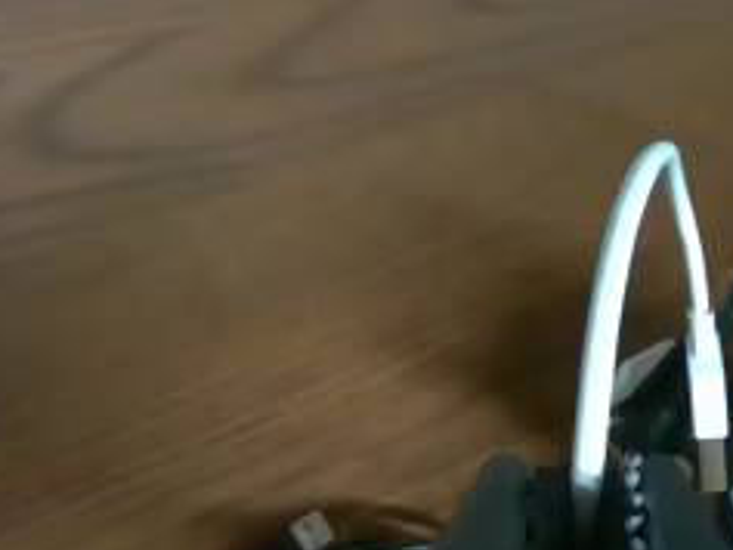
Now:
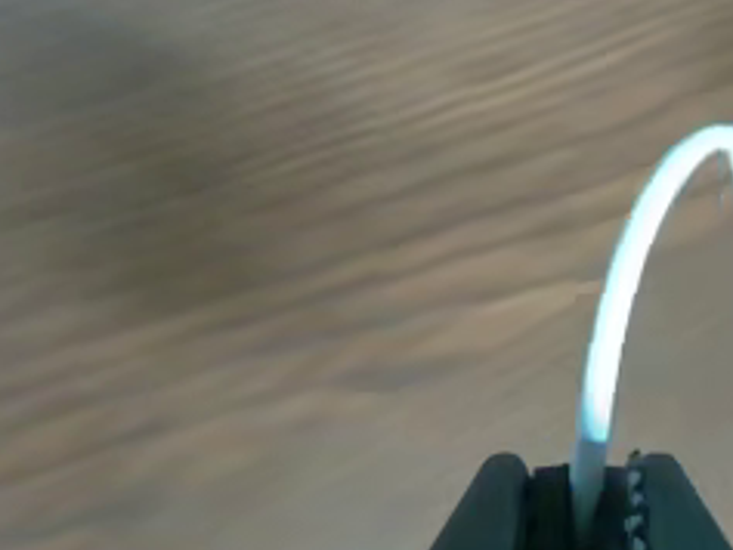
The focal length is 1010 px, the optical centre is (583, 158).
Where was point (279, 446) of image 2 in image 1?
out of view
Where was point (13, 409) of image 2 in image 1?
out of view
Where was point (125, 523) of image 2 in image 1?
out of view
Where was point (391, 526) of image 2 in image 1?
out of view
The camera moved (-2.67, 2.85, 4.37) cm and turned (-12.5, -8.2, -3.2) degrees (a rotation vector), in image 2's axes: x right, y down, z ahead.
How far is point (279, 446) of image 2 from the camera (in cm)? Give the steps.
In image 1: out of view, so can't triangulate
Depth ≈ 30.9 cm
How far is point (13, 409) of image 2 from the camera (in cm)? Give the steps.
In image 1: out of view, so can't triangulate
Depth ≈ 29.5 cm
